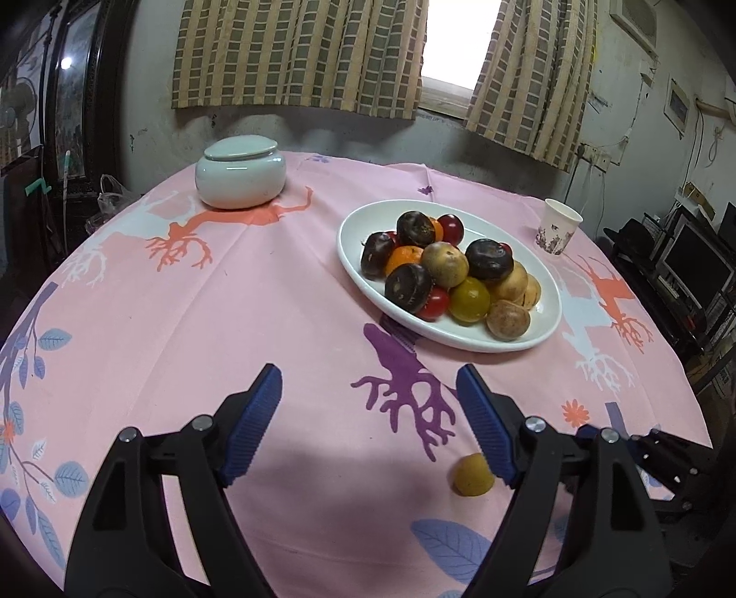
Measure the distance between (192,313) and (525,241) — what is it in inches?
18.52

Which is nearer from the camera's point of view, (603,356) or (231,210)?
(603,356)

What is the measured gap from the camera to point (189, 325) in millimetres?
193

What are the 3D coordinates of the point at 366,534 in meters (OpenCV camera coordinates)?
(-0.001, 0.134, 0.113)

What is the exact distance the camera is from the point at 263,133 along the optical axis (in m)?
0.881

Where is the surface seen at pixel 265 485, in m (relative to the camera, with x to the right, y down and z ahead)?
(-0.058, 0.110, 0.125)

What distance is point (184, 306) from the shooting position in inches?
8.10

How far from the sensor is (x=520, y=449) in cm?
6.6

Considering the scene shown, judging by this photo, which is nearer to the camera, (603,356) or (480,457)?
(480,457)

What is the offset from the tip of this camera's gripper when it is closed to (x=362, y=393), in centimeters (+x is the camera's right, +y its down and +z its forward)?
(-0.3, 3.5, 5.4)

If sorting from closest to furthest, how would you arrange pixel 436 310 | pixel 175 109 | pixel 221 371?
pixel 221 371 → pixel 436 310 → pixel 175 109

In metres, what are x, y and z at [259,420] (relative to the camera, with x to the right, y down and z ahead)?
(-0.039, 0.046, 0.088)

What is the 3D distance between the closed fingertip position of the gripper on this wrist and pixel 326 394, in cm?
6.6

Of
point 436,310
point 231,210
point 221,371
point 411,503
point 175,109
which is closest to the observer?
point 411,503

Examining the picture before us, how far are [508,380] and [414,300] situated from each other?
4.22 inches

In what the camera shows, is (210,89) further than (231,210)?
Yes

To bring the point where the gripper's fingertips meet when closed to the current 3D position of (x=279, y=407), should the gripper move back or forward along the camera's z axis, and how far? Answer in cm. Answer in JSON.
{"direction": "forward", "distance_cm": 3.4}

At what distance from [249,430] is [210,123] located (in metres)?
1.180

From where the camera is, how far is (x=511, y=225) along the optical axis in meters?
0.445

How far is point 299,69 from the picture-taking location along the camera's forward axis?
64.9 centimetres

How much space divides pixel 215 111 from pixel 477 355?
1167mm

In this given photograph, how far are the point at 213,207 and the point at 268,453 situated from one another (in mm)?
338

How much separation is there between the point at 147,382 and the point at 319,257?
0.668 ft

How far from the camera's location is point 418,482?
14.2 centimetres

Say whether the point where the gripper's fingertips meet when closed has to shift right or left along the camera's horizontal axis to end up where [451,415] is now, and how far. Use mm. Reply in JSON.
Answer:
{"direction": "right", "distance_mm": 59}

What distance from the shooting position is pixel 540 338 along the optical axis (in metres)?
0.203

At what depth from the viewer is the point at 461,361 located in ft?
0.708
